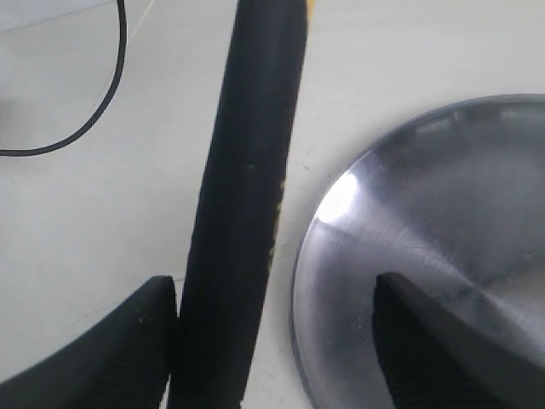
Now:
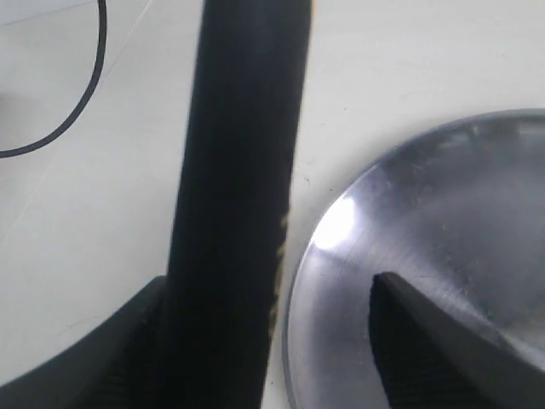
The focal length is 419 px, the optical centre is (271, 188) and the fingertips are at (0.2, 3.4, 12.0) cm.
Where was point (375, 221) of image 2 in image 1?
[371, 200]
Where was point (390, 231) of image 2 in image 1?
[384, 209]
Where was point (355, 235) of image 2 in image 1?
[355, 210]
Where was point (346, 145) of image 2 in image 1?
[341, 134]
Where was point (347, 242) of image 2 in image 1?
[348, 216]
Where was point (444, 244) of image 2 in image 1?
[432, 218]
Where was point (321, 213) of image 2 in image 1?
[321, 196]
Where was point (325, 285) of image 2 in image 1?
[327, 257]
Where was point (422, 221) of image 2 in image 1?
[413, 199]
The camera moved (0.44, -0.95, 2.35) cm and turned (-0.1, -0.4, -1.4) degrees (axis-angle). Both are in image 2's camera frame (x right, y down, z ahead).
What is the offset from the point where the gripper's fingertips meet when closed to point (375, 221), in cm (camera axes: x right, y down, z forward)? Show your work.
Match in image 1: (371, 200)
Lens distortion: small
Corrected for the turn = (371, 200) rotated by (0.1, 0.4, 1.4) degrees = (374, 202)
Disparity in y = 202 − 221 = -19 px
Pixels from centre = 202 − 188 = 14 px
Depth = (focal length × move down − pixels from centre × move ahead) / disparity = (419 × (-0.95) − 14 × 2.35) / (-19) = (-398.05 − 32.9) / (-19) = -430.95 / (-19) = 22.7 cm
Right of the camera = (x − centre x) × depth / focal length = (375 − 271) × 22.7 / 419 = 5.6 cm
Down from the camera = (y − centre y) × depth / focal length = (221 − 188) × 22.7 / 419 = 1.8 cm
Offset = (right, down, depth) − fingertips = (5.6, 1.8, 22.7) − (0.2, 3.4, 12.0) = (5.4, -1.6, 10.7) cm
Is that point where the fingertips would close? no
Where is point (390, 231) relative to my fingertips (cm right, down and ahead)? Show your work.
Match in image 1: (384, 209)
Lens distortion: small
Corrected for the turn = (384, 209) rotated by (0.1, 0.4, 1.4) degrees = (387, 211)
Disparity in y = 211 − 231 = -20 px
Pixels from centre = 211 − 188 = 23 px
Depth = (focal length × move down − pixels from centre × move ahead) / disparity = (419 × (-0.95) − 23 × 2.35) / (-20) = (-398.05 − 54.05) / (-20) = -452.1 / (-20) = 22.6 cm
Right of the camera = (x − centre x) × depth / focal length = (390 − 271) × 22.6 / 419 = 6.4 cm
Down from the camera = (y − centre y) × depth / focal length = (231 − 188) × 22.6 / 419 = 2.3 cm
Offset = (right, down, depth) − fingertips = (6.4, 2.3, 22.6) − (0.2, 3.4, 12.0) = (6.2, -1.1, 10.6) cm
Is that point where the fingertips would close? no
